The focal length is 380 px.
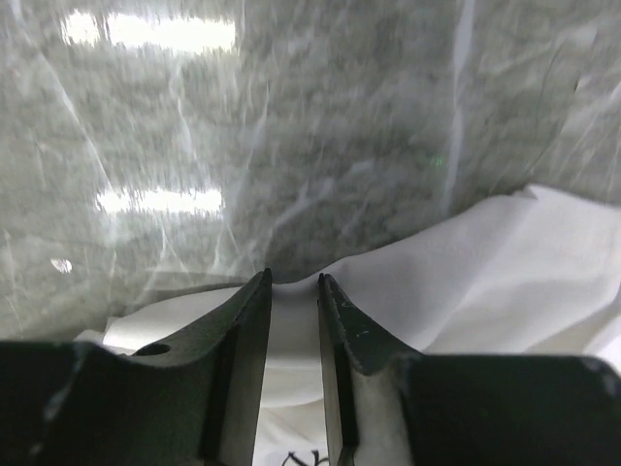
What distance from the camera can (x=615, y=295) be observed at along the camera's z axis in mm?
165

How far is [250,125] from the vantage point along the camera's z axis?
12.5cm

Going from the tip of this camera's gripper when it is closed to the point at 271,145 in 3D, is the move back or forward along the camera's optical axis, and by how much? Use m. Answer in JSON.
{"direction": "back", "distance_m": 0.021}

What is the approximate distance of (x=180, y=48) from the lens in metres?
0.113

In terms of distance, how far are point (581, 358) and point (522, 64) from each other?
0.388ft

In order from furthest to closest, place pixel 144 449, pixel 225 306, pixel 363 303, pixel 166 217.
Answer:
pixel 363 303, pixel 166 217, pixel 225 306, pixel 144 449

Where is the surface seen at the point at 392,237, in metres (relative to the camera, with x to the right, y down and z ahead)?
(0.032, 0.001, 0.148)

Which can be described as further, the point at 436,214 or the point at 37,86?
the point at 436,214

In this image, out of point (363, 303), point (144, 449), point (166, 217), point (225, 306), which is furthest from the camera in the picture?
point (363, 303)

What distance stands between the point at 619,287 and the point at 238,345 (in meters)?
0.170

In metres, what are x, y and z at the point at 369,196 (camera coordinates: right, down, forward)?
(0.022, -0.014, 0.139)

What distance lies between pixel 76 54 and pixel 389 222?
0.382 ft

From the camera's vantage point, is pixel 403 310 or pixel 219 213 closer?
pixel 219 213

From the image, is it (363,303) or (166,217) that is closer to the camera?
(166,217)

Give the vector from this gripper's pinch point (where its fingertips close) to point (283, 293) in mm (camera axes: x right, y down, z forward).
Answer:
(-4, 6, 7)

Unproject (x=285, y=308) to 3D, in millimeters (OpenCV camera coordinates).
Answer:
(-10, 30, 159)

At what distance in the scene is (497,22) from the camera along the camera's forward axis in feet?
0.378

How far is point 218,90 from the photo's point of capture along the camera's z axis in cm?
12.0

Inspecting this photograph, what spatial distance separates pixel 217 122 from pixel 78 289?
89 mm

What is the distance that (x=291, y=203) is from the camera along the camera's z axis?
0.139 m

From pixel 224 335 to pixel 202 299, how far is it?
73mm

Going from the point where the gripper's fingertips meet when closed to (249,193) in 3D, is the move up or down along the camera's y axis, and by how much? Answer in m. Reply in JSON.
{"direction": "up", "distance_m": 0.033}

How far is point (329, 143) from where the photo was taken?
129 mm

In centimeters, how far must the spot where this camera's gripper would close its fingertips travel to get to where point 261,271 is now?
1.4

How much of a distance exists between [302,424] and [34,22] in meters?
0.189

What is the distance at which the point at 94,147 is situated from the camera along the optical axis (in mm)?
125

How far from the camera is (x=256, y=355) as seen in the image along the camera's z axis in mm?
118
